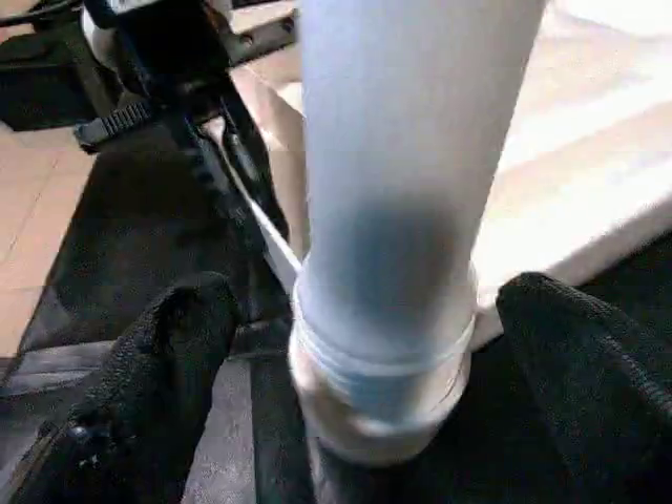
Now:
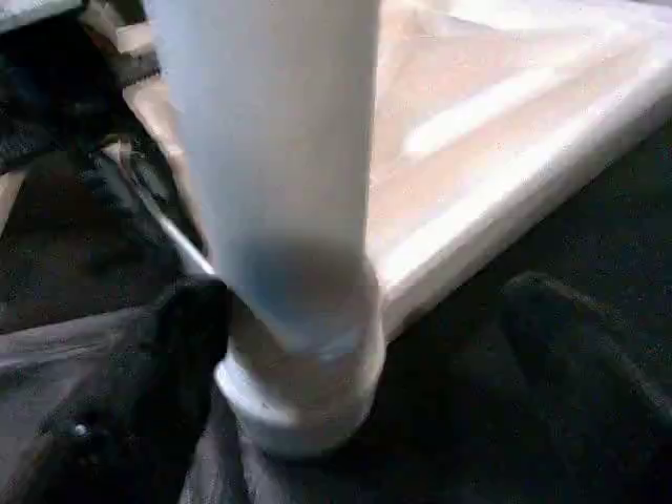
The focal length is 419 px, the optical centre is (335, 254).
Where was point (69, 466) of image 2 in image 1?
on the gripper
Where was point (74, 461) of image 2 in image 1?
on the gripper
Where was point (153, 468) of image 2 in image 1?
on the gripper
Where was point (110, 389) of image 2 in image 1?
on the gripper
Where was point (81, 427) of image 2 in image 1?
on the gripper
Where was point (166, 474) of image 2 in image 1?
on the gripper
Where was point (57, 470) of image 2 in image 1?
on the gripper
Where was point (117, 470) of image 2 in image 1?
on the gripper
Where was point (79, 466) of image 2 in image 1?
on the gripper
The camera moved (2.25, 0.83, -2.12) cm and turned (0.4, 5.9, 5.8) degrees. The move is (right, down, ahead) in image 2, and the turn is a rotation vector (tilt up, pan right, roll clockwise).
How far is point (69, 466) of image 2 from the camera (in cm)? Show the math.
Match in image 1: it moves with the camera, so can't triangulate
Depth by eye ≈ 5.0 cm
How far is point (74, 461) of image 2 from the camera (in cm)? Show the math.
Match in image 1: it moves with the camera, so can't triangulate
Depth by eye ≈ 5.1 cm
